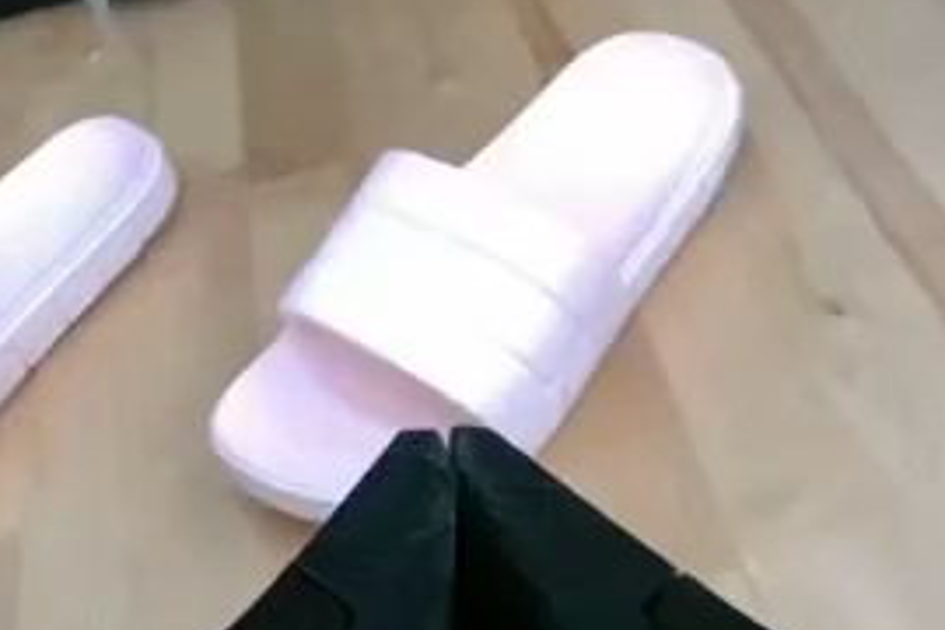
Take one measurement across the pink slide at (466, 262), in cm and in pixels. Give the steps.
Real span ≈ 9.8 cm
Opposite edges: (361, 190), (601, 354)
Apparent span = √((601 − 361)² + (354 − 190)²) = 291 px
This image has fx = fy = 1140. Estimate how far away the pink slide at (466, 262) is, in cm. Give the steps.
Distance = focal length × real span ÷ apparent span = 1140 × 9.8 ÷ 291 = 38.4 cm
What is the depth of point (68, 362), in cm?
46.3
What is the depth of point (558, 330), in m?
0.363
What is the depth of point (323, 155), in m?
0.515
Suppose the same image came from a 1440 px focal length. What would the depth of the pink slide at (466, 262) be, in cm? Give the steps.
Distance = focal length × real span ÷ apparent span = 1440 × 9.8 ÷ 291 = 48.5 cm
